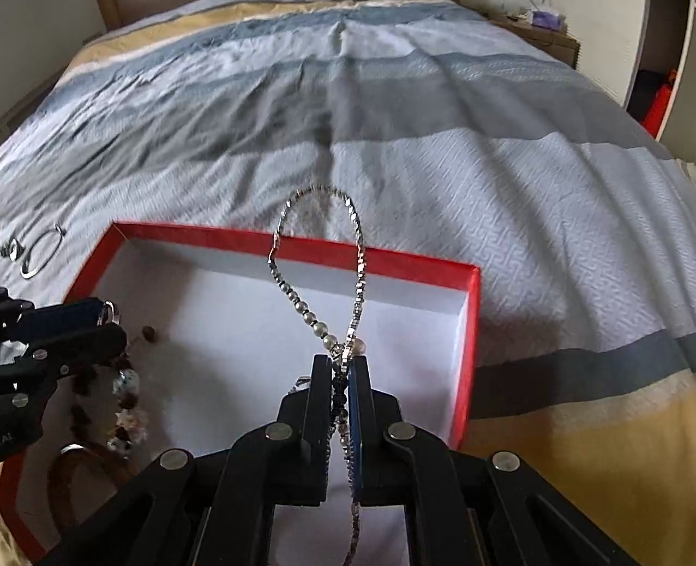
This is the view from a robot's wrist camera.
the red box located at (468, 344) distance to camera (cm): 11.0
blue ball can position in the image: not in frame
